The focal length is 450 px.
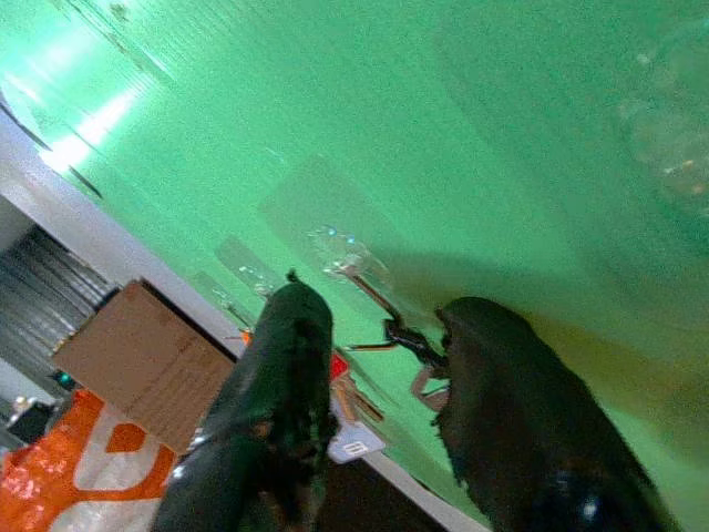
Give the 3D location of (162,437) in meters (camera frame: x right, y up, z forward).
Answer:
(-0.316, -0.290, 0.738)

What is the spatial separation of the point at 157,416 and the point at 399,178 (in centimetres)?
78.2

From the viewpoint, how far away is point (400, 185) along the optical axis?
8.4cm

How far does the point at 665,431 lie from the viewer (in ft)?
0.31

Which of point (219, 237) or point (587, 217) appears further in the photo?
point (219, 237)

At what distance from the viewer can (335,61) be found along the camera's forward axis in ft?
0.23

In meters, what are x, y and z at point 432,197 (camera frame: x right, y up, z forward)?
(0.014, 0.011, 0.081)

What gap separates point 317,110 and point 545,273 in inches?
1.96

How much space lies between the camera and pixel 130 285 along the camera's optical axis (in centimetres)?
74.2

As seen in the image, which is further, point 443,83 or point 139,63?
point 139,63

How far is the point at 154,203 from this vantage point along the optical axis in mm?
215

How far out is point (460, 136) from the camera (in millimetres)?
69

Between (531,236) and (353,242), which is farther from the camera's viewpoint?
(353,242)

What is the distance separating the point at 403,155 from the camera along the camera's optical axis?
3.06 inches

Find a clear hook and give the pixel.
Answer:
[337, 253]

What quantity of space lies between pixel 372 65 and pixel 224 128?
5.2 cm

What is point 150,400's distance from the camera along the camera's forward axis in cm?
73.5

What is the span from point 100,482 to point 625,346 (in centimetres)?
94.1
